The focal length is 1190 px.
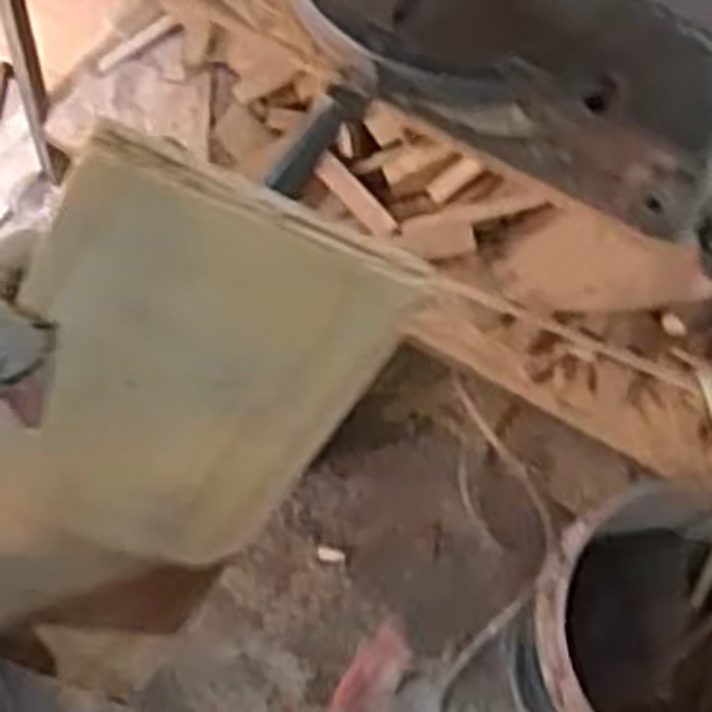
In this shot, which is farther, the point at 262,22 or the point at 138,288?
the point at 262,22

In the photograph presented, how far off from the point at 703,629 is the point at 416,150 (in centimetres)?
58.1

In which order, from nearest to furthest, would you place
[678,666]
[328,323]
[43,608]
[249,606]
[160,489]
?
1. [328,323]
2. [160,489]
3. [43,608]
4. [678,666]
5. [249,606]

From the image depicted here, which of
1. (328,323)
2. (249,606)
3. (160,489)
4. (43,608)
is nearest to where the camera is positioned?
(328,323)

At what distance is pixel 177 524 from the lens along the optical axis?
1.800ft

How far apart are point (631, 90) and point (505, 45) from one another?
0.09 m

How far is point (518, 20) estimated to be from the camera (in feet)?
2.60

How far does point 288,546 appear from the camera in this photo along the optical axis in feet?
4.76

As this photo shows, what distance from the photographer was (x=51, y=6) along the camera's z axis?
59.68 inches

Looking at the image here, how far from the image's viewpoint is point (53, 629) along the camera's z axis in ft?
2.01

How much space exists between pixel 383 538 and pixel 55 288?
1075 millimetres

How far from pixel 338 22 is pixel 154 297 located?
1.211ft

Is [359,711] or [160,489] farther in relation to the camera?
[160,489]

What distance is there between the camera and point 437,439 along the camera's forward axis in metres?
1.47

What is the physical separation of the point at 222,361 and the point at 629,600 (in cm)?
91.7

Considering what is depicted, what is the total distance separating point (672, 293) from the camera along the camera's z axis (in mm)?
1131

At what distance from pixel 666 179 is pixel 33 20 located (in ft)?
3.20

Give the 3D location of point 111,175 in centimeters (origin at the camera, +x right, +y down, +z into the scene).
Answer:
(-8.8, -6.5, 42.0)

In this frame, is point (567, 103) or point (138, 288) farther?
point (567, 103)

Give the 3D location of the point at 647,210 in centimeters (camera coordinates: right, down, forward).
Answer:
(19.1, -9.7, 79.3)

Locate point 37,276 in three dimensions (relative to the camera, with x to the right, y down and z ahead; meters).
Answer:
(-0.124, -0.031, 0.459)

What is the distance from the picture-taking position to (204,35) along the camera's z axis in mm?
1405

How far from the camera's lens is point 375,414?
1.49 meters
